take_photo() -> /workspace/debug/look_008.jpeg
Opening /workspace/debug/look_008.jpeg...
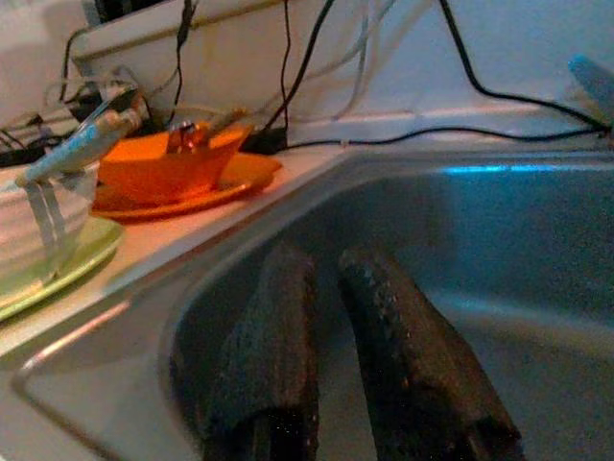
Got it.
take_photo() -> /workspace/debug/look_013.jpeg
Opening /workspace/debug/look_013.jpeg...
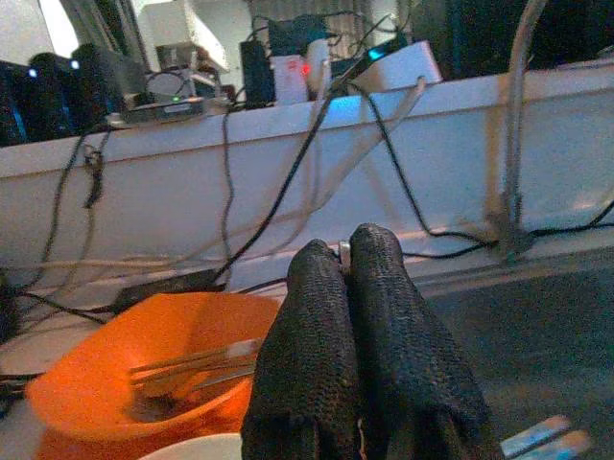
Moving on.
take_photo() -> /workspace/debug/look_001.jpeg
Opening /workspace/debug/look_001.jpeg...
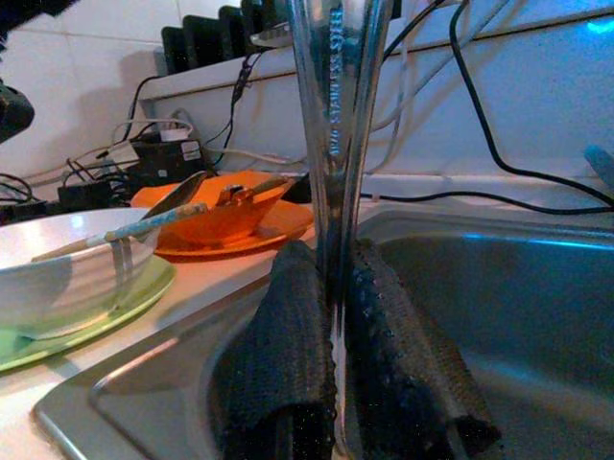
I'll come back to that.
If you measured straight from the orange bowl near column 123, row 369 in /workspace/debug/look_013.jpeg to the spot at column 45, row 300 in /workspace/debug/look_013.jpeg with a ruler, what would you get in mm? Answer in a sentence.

The estimated distance from the spot at column 45, row 300 in /workspace/debug/look_013.jpeg to the orange bowl near column 123, row 369 in /workspace/debug/look_013.jpeg is 230 mm.

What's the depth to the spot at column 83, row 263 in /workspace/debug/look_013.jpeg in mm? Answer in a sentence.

The z-distance from the camera to the spot at column 83, row 263 in /workspace/debug/look_013.jpeg is 515 mm.

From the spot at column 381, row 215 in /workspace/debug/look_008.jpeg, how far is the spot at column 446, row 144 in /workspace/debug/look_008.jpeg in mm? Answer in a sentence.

The straight-line distance between the spot at column 381, row 215 in /workspace/debug/look_008.jpeg and the spot at column 446, row 144 in /workspace/debug/look_008.jpeg is 123 mm.

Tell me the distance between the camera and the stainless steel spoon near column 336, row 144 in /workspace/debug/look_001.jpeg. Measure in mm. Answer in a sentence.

The depth of the stainless steel spoon near column 336, row 144 in /workspace/debug/look_001.jpeg is 84 mm.

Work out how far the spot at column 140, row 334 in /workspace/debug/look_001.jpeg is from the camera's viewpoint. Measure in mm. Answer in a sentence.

The spot at column 140, row 334 in /workspace/debug/look_001.jpeg is at a depth of 266 mm.

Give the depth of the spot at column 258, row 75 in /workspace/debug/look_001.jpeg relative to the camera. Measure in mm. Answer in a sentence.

The z-distance from the camera to the spot at column 258, row 75 in /workspace/debug/look_001.jpeg is 618 mm.

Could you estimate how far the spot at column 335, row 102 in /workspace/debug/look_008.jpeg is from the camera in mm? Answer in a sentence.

The spot at column 335, row 102 in /workspace/debug/look_008.jpeg sits 515 mm from the camera.

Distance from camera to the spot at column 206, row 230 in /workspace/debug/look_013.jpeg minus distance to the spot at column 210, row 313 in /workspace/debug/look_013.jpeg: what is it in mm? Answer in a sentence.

The camera's distance to the spot at column 206, row 230 in /workspace/debug/look_013.jpeg is greater than its distance to the spot at column 210, row 313 in /workspace/debug/look_013.jpeg by 109 mm.

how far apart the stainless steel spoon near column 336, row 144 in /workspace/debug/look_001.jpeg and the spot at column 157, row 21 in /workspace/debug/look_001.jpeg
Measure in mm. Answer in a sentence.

The real-world distance between the stainless steel spoon near column 336, row 144 in /workspace/debug/look_001.jpeg and the spot at column 157, row 21 in /workspace/debug/look_001.jpeg is approximately 966 mm.

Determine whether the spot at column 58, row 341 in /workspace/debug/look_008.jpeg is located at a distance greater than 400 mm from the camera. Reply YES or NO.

NO

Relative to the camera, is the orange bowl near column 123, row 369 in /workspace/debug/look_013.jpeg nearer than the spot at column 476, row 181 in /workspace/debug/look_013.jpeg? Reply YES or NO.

YES

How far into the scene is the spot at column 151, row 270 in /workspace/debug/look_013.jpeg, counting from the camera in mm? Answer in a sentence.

The estimated depth of the spot at column 151, row 270 in /workspace/debug/look_013.jpeg from the camera is 524 mm.

